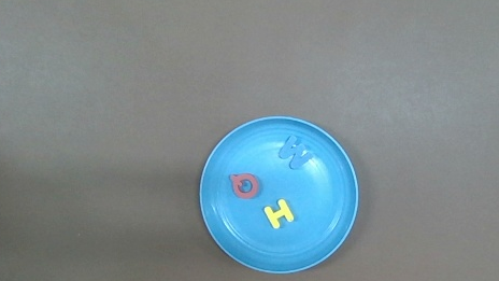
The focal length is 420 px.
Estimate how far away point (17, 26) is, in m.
0.51
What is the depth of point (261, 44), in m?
0.52
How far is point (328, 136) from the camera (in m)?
0.51
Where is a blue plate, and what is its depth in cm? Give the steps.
Location: (279, 180)
Edges: (200, 194), (357, 194)
Apparent size = 357 − 200 = 157 px
Real size ≈ 19.7 cm
Depth = focal length × real size ÷ apparent size = 420 × 19.7 ÷ 157 = 52.7 cm
